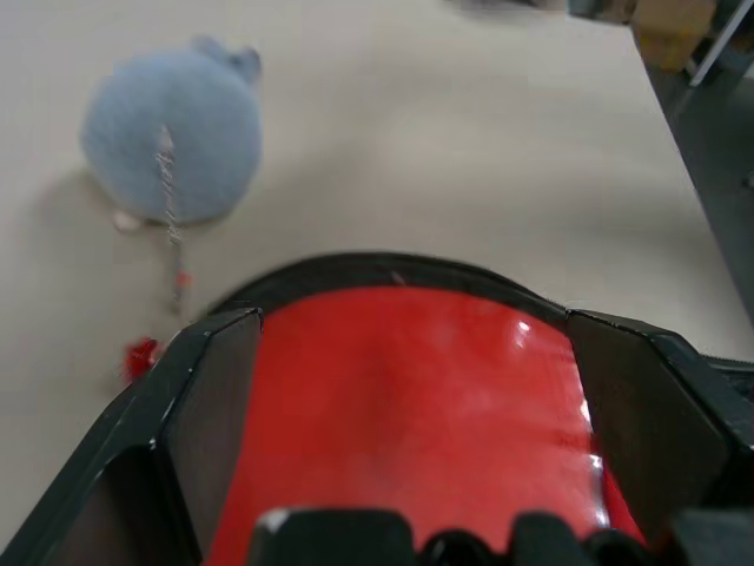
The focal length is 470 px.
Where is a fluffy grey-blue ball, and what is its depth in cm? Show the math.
Location: (192, 91)
Edges: (81, 132), (259, 129)
Size in the image = √((259 - 81)² + (132 - 129)²) = 178 px
True size ≈ 7.5 cm
Depth = focal length · true size / size in the image = 470 · 7.5 / 178 = 19.8 cm
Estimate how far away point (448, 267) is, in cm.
22.2
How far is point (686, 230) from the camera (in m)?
0.29
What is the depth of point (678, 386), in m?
0.07
